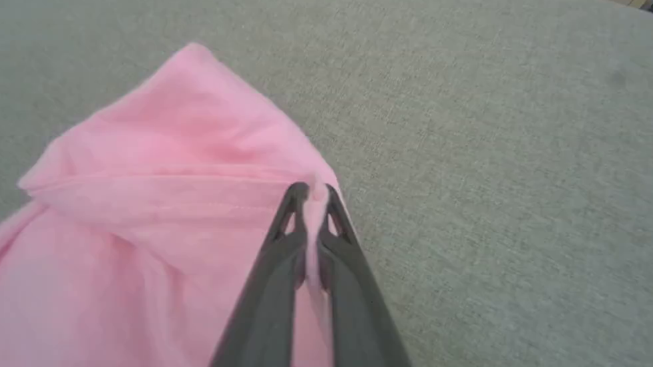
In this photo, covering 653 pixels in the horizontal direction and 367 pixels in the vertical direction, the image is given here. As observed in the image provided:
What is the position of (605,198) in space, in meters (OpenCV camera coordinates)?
(0.125, 0.007, 0.156)

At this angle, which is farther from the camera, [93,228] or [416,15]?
[416,15]

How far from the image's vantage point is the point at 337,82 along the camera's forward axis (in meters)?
0.186

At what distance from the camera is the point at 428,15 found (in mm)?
205

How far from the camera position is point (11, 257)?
13.0 cm

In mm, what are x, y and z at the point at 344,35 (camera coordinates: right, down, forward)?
(12, -92, 200)

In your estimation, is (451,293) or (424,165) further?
(424,165)

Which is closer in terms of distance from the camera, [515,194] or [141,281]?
[141,281]

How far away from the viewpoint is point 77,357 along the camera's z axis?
11.7cm

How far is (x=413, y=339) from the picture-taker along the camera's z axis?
139 mm

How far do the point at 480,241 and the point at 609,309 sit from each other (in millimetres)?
53

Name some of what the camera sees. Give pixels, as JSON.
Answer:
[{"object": "garment", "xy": [165, 190]}]

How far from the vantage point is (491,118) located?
17.3 centimetres

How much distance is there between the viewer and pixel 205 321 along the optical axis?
0.128m

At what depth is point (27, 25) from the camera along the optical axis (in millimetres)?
228

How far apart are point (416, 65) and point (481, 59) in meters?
0.036

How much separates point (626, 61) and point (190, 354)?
26.3cm

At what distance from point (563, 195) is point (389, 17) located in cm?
13.7
